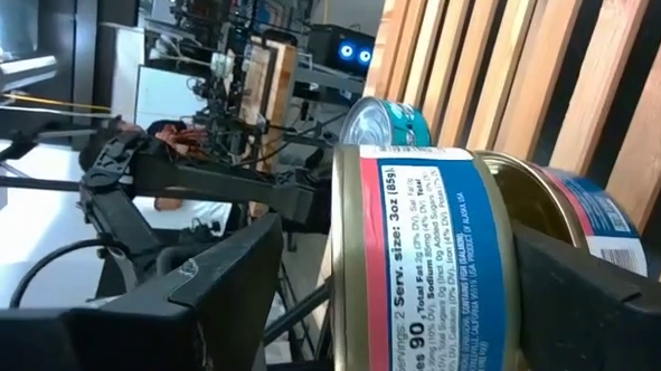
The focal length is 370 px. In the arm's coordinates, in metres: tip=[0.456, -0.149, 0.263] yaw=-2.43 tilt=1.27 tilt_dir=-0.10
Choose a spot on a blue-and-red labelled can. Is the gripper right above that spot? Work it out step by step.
Blue-and-red labelled can: at (426, 286)
Spot straight below the gripper: (590, 254)
Error right in the image ≈ 0.023 m (measured parallel to the ground, though from here the point appears left of the landing spot)
Error up in the image ≈ -0.018 m
Image right, in the arm's axes = (cos(yaw), sin(yaw)) = (cos(-2.43), sin(-2.43)) = (-0.757, -0.653)
Image up, in the arm's axes = (-sin(yaw), cos(yaw)) = (0.653, -0.757)
Move = error right * image right + error up * image up = 0.023 * (-0.757, -0.653) + (-0.018) * (0.653, -0.757) = (-0.029, -0.001) m
Target = tip + move = (0.456, -0.149) + (-0.029, -0.001) = (0.427, -0.150) m
Distance to move = sqrt((-0.029)^2 + (-0.001)^2) = 0.029 m
Lined up (within 0.02 m)? 0.029 >= 0.02, so no
